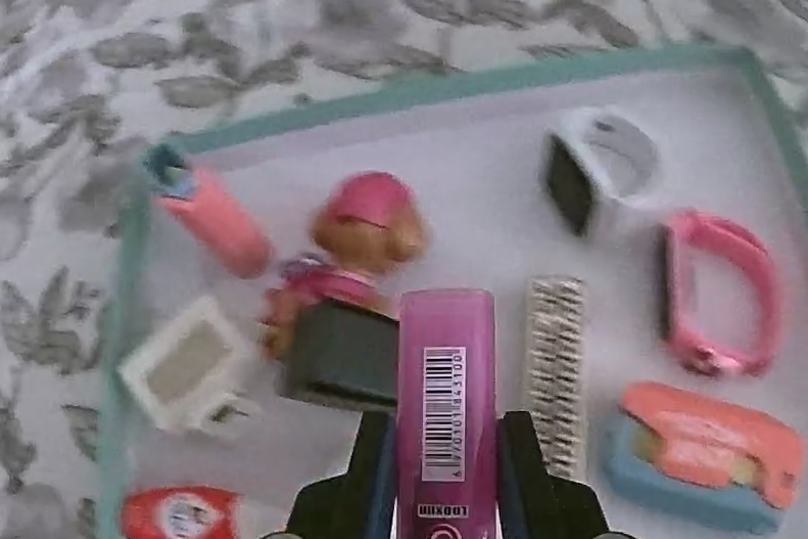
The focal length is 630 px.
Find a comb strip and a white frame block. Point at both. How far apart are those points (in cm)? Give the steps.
Comb strip: pixel (556, 363), depth ≈ 21.7 cm
White frame block: pixel (188, 363), depth ≈ 22.9 cm
Difference across the image ≈ 13.8 cm
Depth difference = 22.9 − 21.7 = 1.2 cm
Distance = √(difference across the image² + depth difference²) = √(13.8² + 1.2²) = 13.9 cm
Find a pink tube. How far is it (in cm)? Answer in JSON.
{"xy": [214, 215], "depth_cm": 22.5}
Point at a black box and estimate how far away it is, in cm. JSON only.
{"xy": [341, 358], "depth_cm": 18.9}
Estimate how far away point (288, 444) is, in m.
0.236
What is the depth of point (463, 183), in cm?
27.2
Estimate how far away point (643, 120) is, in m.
0.268
